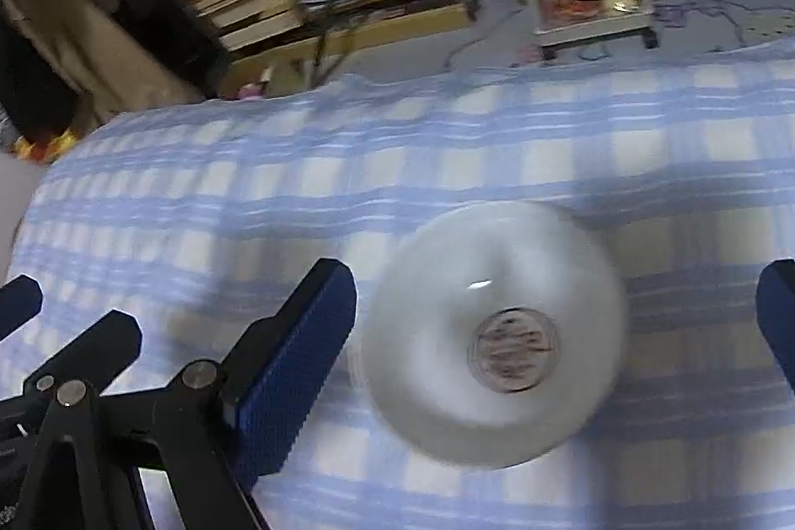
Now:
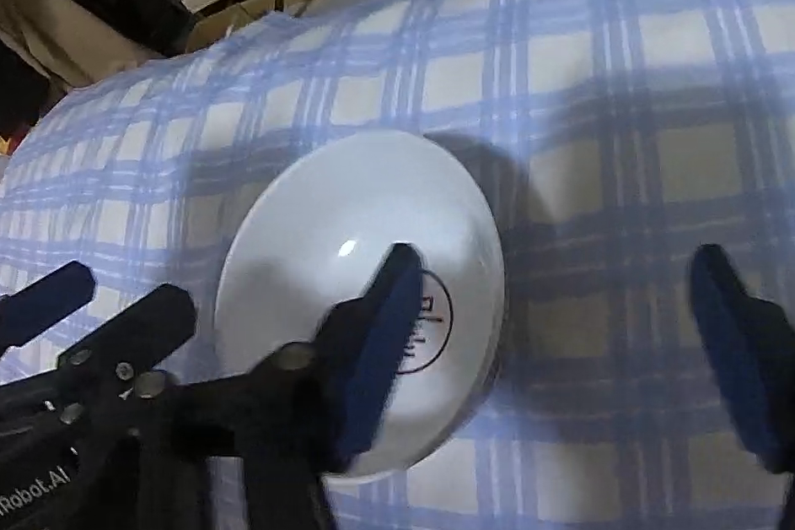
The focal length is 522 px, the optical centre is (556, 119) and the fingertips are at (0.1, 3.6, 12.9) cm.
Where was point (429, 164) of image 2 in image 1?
[530, 228]
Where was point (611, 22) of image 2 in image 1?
[679, 123]
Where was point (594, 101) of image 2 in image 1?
[664, 186]
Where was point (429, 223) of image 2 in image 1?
[541, 275]
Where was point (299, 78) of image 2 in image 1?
[401, 145]
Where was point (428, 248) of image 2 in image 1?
[535, 295]
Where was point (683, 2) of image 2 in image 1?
[735, 109]
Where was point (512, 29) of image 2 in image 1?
[594, 123]
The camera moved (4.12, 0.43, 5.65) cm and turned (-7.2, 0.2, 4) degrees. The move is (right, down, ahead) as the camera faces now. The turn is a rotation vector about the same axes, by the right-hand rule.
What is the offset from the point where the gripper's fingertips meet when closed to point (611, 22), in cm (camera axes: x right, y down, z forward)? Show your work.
Match in image 1: (679, 123)
Lens distortion: small
Without the rotation = (679, 123) rotated by (7.2, -0.2, -4) degrees = (676, 49)
Shift in x = 676 - 611 = 65 px
Pixels from centre = 676 - 556 = 120 px
Depth = (focal length * move right - pixels from centre * move ahead) / shift = (522 * 4.12 - 120 * 5.65) / 65 = (2150.64 - 678) / 65 = 1472.64 / 65 = 22.7 cm
Right of the camera = (x - centre x) * depth / focal length = (611 - 556) * 22.7 / 522 = 2.4 cm
Down from the camera = (y - centre y) * depth / focal length = (22 - 119) * 22.7 / 522 = -4.2 cm
From the fingertips = (right, down, depth) - fingertips = (2.4, -4.2, 22.7) - (0.1, 3.6, 12.9) = (2.3, -7.8, 9.8) cm
Between the fingers? no
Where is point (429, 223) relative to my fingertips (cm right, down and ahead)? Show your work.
Match in image 1: (541, 275)
Lens distortion: small
Without the rotation = (541, 275) rotated by (7.2, -0.2, -4) degrees = (548, 207)
Shift in x = 548 - 429 = 119 px
Pixels from centre = 548 - 556 = -8 px
Depth = (focal length * move right - pixels from centre * move ahead) / shift = (522 * 4.12 - (-8) * 5.65) / 119 = (2150.64 - (-45.2)) / 119 = 2195.84 / 119 = 18.5 cm
Right of the camera ≈ -4.7 cm
Down from the camera ≈ 3.8 cm
From the fingertips = (right, down, depth) - fingertips = (-4.7, 3.8, 18.5) - (0.1, 3.6, 12.9) = (-4.8, 0.2, 5.6) cm
Between the fingers? no
